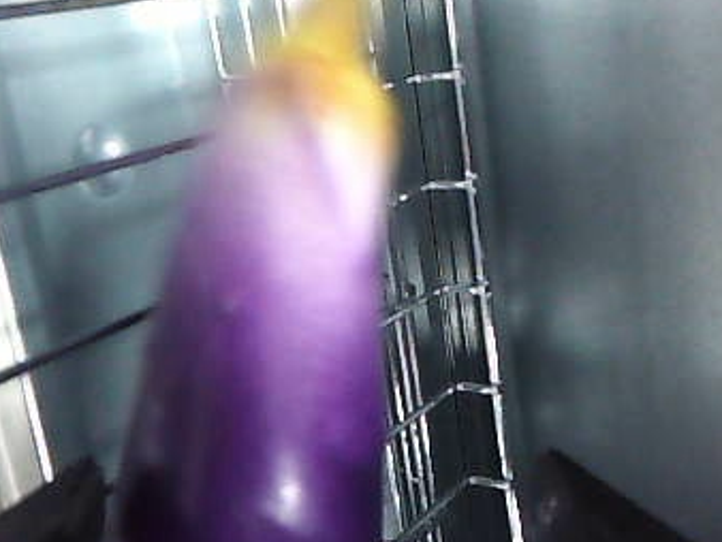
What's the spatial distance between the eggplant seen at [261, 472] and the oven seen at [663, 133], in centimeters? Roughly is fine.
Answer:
approximately 18 centimeters
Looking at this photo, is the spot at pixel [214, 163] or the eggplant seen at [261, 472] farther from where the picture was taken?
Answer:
the spot at pixel [214, 163]
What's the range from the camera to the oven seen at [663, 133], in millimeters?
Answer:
approximately 254 millimeters
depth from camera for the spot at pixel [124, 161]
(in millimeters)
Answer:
approximately 212 millimeters
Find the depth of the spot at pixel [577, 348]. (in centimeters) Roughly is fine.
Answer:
approximately 28 centimeters
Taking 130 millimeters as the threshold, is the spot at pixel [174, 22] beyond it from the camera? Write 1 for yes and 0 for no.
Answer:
1
